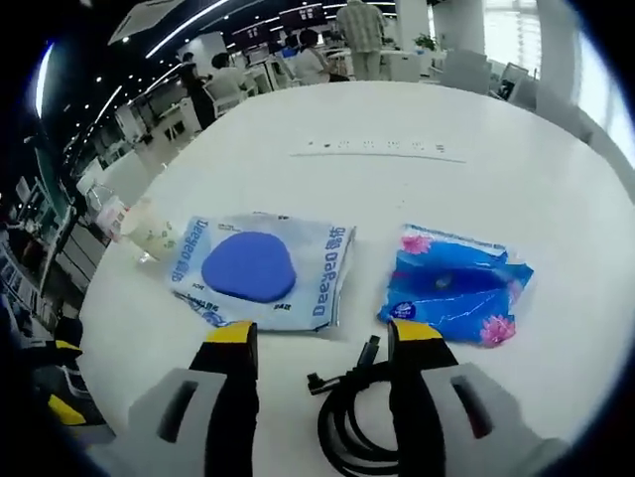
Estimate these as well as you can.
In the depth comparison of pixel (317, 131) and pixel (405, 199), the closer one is pixel (405, 199).
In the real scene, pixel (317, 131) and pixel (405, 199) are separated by 28.7 cm, point to point.
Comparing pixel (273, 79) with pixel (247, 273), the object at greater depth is pixel (273, 79).
